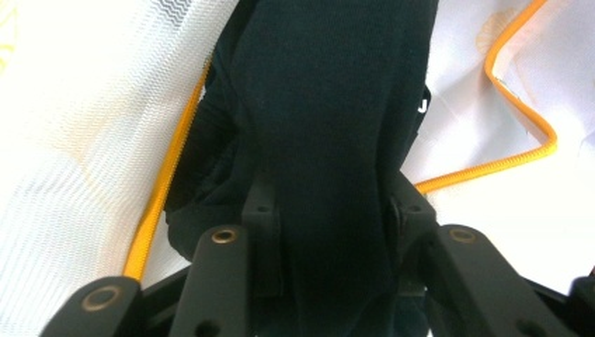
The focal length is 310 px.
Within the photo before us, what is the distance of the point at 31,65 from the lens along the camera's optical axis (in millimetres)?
111

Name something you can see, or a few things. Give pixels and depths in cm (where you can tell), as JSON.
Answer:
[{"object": "black garment", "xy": [330, 90], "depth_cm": 6.9}, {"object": "orange zipper", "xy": [521, 157]}]

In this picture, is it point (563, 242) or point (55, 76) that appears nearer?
point (55, 76)

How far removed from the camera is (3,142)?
0.107 metres

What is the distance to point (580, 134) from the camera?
19.3 centimetres

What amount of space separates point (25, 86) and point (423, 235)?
143 millimetres

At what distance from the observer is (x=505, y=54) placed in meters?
0.178

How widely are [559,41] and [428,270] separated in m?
0.200

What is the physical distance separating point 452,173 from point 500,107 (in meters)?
0.055

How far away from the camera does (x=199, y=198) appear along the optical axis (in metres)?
0.106

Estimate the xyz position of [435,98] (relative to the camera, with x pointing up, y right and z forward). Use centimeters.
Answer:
(3.8, 7.4, 16.3)

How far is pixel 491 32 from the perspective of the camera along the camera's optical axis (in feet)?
0.582

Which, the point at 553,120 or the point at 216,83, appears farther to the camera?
the point at 553,120

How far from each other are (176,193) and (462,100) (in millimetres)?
154

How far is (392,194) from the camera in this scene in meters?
0.085

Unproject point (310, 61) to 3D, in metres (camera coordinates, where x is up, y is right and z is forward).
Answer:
(0.024, 0.003, 0.069)

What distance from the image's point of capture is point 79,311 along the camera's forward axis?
55mm

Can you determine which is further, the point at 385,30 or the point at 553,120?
the point at 553,120
